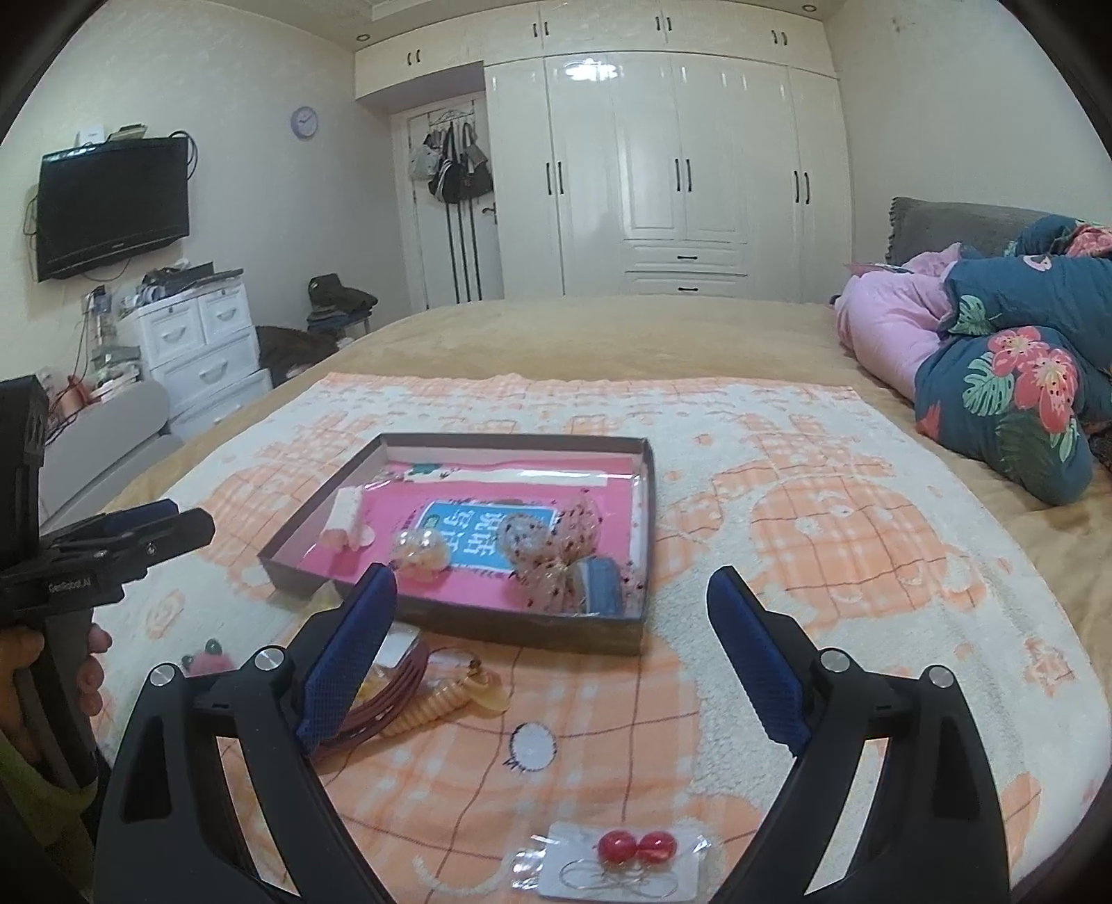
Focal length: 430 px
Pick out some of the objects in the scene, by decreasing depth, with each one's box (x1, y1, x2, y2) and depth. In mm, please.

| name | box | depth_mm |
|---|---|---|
| white wardrobe | [485, 51, 851, 302] | 2103 |
| white drawer cabinet | [170, 371, 272, 441] | 1276 |
| pink shallow box | [259, 434, 655, 655] | 442 |

